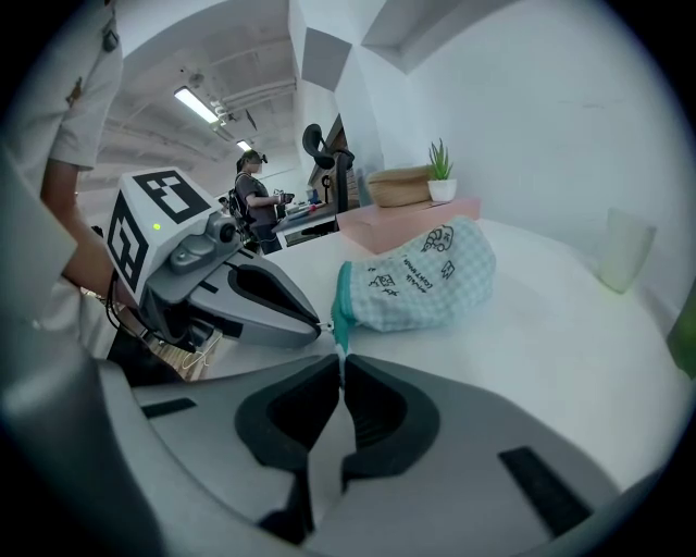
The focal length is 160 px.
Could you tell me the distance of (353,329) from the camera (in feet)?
0.525

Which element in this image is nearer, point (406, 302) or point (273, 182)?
point (406, 302)

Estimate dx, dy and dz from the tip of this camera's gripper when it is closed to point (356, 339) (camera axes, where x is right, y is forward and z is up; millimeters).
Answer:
(15, 42, -8)

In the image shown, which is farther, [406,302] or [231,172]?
[231,172]

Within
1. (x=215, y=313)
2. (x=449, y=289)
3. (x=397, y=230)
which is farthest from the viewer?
(x=397, y=230)

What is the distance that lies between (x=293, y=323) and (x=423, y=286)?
132mm

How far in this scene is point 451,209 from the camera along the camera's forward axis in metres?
0.311

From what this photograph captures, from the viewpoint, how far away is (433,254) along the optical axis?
170mm

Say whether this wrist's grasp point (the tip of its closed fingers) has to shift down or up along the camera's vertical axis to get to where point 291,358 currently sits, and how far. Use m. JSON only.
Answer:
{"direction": "down", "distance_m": 0.027}

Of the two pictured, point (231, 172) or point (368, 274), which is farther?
point (231, 172)

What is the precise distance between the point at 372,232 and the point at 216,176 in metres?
5.778

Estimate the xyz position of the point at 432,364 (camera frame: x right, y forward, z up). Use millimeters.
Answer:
(65, 109, -69)

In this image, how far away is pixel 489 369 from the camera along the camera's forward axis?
0.089 m

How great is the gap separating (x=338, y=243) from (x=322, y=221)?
88.3cm

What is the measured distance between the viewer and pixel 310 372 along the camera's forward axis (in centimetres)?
7.6

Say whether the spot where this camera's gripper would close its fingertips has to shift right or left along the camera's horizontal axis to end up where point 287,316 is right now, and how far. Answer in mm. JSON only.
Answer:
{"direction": "left", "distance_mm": 42}

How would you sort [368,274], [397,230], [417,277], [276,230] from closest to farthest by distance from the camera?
[417,277]
[368,274]
[397,230]
[276,230]

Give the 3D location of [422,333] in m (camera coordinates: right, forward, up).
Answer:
(0.067, 0.135, -0.051)

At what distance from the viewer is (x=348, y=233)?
1.411ft

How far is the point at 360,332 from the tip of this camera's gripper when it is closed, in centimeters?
5.2

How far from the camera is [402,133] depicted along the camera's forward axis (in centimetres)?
49.0

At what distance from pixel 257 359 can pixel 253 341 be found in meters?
0.055

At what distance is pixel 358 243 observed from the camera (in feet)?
1.243

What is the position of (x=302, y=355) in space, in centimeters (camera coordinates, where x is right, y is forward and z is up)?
(-4.3, 14.6, -7.6)

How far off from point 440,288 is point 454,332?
0.044m

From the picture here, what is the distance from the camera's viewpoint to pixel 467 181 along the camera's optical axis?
1.366ft

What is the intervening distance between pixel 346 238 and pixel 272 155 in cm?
544.6
